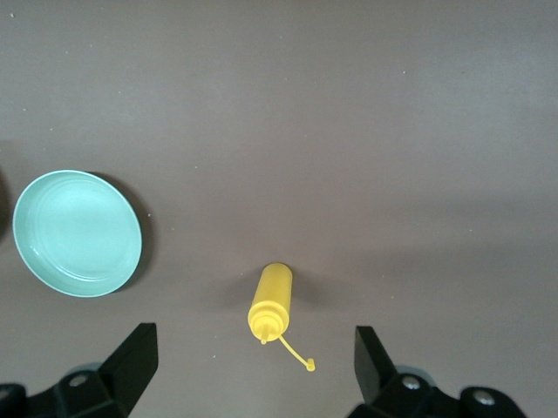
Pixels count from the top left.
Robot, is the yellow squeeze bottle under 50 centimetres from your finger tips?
yep
